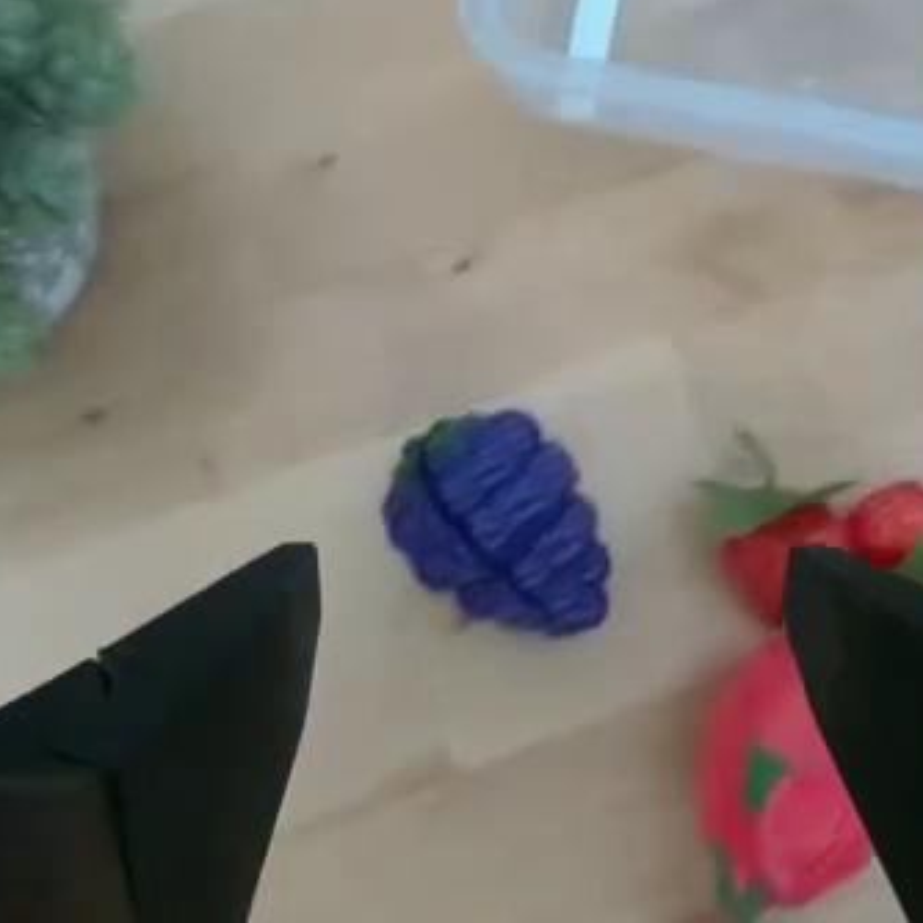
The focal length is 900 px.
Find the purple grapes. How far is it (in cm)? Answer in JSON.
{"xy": [498, 520], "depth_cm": 20.7}
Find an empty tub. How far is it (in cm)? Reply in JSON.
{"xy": [833, 42], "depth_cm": 27.1}
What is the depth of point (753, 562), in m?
0.224
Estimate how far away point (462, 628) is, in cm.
24.4
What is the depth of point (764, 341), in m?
0.258
